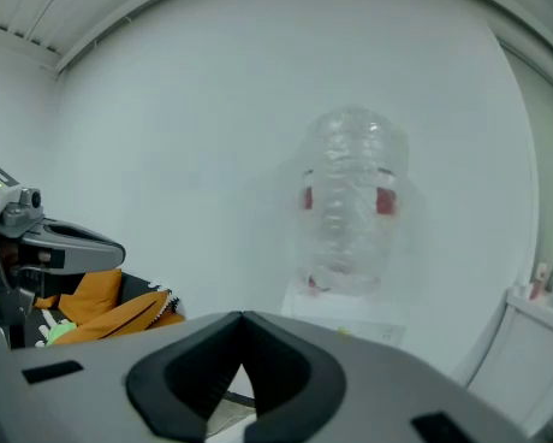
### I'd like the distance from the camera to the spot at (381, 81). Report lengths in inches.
23.3

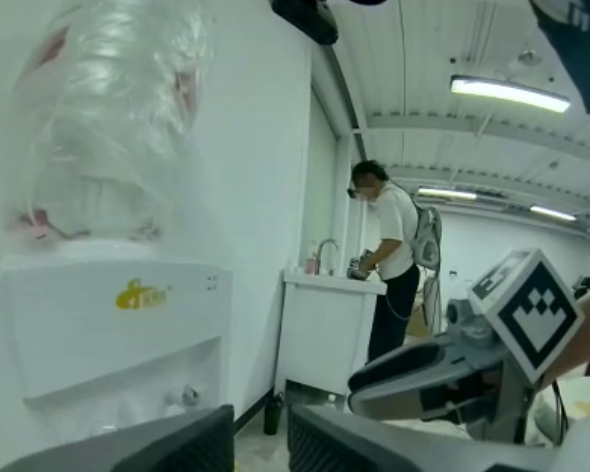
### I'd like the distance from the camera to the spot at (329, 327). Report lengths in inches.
43.8

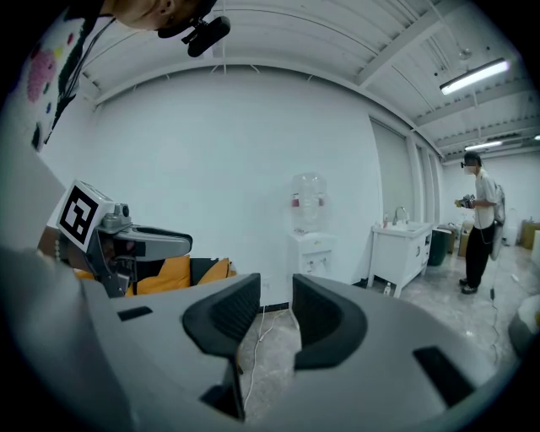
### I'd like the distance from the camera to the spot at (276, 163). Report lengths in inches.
43.4

